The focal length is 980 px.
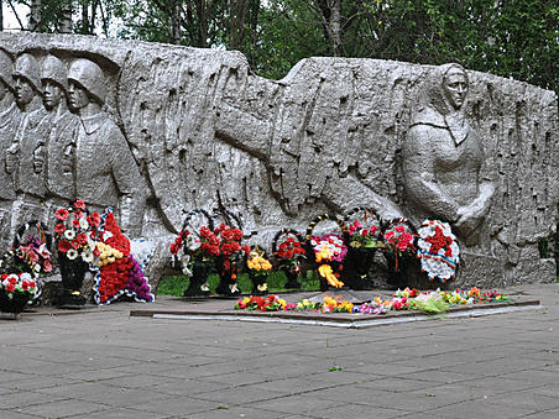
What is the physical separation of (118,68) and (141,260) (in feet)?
7.92

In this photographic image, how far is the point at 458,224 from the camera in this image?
13.7 meters

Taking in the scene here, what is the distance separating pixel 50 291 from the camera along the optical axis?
1144cm

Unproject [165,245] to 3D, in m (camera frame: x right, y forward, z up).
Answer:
(-1.43, 12.24, -0.45)

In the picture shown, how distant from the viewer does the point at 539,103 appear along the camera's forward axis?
15679mm

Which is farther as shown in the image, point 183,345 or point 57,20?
point 57,20

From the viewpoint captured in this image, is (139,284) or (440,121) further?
(440,121)

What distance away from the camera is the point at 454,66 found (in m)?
14.3

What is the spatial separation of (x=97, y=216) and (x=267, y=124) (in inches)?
120

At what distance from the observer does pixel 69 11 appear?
19682 millimetres

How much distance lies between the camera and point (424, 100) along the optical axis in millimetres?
14215

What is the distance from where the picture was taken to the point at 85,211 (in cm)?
1173

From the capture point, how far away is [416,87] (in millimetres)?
14192

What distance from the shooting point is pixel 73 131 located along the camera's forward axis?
11762 millimetres

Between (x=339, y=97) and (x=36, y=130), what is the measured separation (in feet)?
14.9

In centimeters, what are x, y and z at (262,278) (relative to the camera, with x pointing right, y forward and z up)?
(-21, 1216, -86)

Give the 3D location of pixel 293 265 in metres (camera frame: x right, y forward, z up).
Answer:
(0.18, 12.65, -0.72)

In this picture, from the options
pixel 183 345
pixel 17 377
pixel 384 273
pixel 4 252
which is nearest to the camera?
pixel 17 377

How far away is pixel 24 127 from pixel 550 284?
8.36m

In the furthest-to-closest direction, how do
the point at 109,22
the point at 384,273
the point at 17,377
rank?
the point at 109,22 → the point at 384,273 → the point at 17,377

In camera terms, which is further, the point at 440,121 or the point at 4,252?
the point at 440,121

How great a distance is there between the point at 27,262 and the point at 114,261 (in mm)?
1224

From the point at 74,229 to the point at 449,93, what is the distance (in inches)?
234
